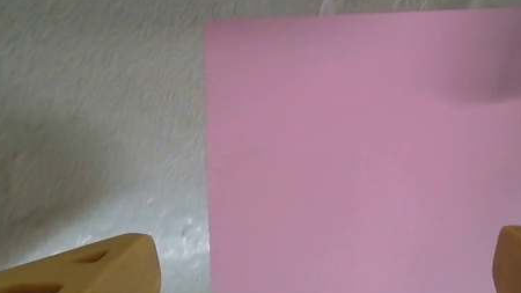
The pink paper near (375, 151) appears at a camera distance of 15.9 cm.
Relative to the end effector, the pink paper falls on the right.
